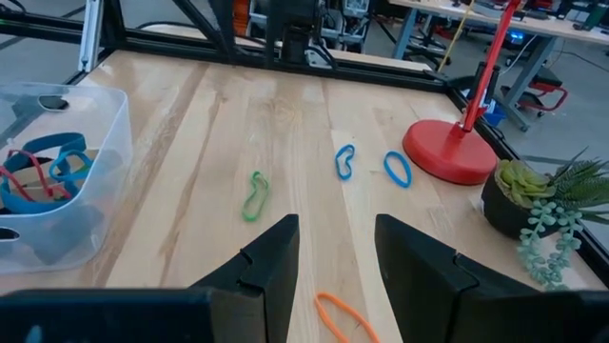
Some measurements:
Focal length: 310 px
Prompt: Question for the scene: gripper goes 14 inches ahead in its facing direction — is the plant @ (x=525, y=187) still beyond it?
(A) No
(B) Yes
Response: A

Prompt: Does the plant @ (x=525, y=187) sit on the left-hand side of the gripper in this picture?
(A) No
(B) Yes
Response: A

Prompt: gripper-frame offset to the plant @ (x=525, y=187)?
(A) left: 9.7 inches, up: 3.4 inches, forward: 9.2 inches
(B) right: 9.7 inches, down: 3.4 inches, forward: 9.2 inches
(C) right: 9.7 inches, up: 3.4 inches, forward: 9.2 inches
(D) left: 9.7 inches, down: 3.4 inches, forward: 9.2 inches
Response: B

